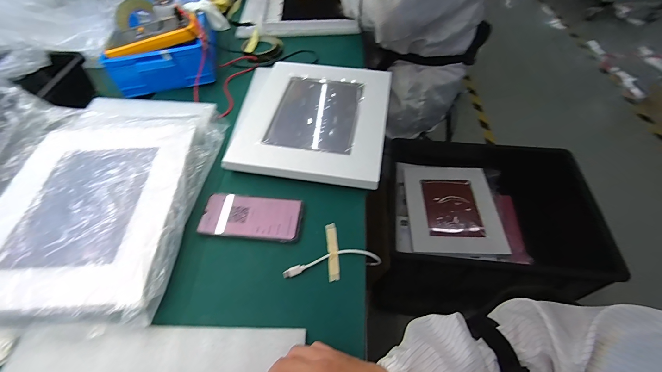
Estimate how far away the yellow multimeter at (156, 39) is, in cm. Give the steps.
Opposite edges: (108, 58), (191, 12)
Physical size parallel to the image plane ≈ 18.7 cm
Size in pixels = √((191 − 108)² + (58 − 12)²) = 95 px
Focal length ≈ 300 px
Distance from the camera = focal length × physical size / size in pixels = 300 × 18.7 / 95 = 59.1 cm
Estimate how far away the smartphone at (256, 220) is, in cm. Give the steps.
Opposite edges: (202, 214), (300, 223)
Physical size parallel to the image plane ≈ 14.7 cm
Size in pixels = √((300 − 202)² + (223 − 214)²) = 98 px
Distance from the camera = focal length × physical size / size in pixels = 300 × 14.7 / 98 = 45.0 cm
